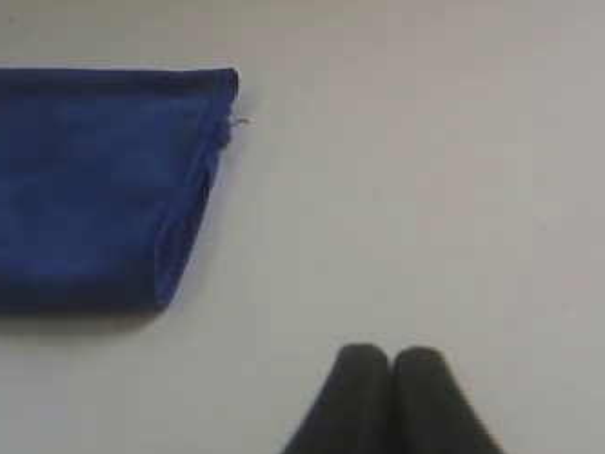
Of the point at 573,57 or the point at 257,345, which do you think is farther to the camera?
the point at 573,57

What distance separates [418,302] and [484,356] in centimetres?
3.7

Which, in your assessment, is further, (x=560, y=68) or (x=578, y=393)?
(x=560, y=68)

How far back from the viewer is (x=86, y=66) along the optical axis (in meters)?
0.527

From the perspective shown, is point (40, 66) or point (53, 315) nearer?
point (53, 315)

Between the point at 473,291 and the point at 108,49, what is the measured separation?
0.964 ft

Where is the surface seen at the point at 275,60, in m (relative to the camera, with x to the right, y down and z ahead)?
(-0.016, -0.095, 0.513)

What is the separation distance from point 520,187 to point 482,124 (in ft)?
0.179

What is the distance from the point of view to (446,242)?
375mm

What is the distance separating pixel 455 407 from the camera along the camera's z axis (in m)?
0.099

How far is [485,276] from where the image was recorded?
0.356 m

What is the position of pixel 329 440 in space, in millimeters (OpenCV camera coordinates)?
(3, 21, 91)

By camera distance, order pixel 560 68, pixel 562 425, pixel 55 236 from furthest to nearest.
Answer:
pixel 560 68 > pixel 55 236 > pixel 562 425

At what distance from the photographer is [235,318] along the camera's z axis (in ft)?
1.158

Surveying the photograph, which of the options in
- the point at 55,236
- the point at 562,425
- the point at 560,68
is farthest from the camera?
the point at 560,68

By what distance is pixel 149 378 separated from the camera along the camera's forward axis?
0.334 metres

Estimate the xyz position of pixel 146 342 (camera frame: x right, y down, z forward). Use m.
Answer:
(-0.058, 0.043, 0.349)

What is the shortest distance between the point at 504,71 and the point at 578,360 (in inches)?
8.30

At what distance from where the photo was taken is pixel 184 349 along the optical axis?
0.343 meters

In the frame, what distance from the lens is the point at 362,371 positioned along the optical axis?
0.108 m

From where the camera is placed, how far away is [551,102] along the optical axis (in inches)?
17.82

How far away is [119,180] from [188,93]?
0.078m

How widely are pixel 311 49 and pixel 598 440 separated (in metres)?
0.302
